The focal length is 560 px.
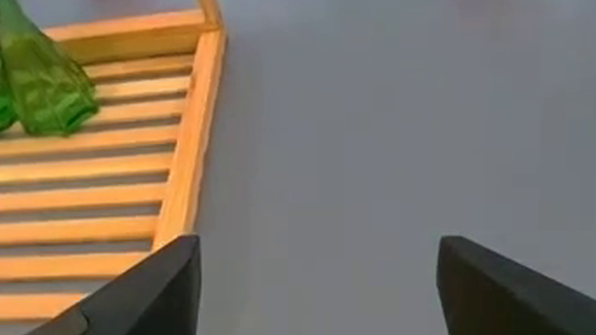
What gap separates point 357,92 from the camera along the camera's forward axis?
40.5cm

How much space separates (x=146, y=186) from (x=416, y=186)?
0.573ft

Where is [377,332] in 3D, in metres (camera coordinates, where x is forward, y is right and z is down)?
(0.292, 0.040, 0.084)

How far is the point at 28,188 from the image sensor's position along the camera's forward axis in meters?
0.389

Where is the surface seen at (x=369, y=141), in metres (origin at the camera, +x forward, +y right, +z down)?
(0.374, 0.046, -0.017)

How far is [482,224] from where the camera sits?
0.323 meters

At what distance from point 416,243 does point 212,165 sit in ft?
0.473

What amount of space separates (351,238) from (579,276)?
119mm

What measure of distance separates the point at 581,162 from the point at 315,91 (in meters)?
0.178

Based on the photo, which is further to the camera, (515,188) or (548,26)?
(548,26)

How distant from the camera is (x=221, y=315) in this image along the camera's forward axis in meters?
0.310

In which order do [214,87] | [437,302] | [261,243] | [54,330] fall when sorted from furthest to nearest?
[214,87]
[261,243]
[437,302]
[54,330]

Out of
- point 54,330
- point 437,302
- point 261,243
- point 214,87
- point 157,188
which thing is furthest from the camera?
point 214,87

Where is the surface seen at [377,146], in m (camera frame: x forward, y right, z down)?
(0.370, 0.051, -0.014)

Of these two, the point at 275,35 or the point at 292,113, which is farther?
the point at 275,35

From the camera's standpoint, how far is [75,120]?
1.376 feet

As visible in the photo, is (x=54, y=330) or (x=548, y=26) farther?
(x=548, y=26)

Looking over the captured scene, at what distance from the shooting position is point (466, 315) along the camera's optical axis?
0.312 feet

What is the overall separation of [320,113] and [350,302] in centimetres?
14.4

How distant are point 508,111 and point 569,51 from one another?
0.245 ft

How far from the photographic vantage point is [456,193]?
0.339m

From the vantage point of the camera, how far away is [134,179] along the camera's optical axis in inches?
14.94

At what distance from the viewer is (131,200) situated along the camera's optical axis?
0.368 m
